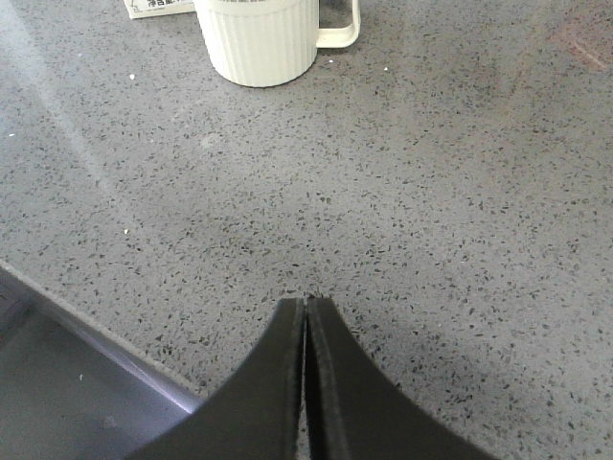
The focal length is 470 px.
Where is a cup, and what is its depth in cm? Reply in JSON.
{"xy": [262, 42], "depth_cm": 28.4}
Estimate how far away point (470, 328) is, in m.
0.217
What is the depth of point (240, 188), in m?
0.268
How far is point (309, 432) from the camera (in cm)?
10.3
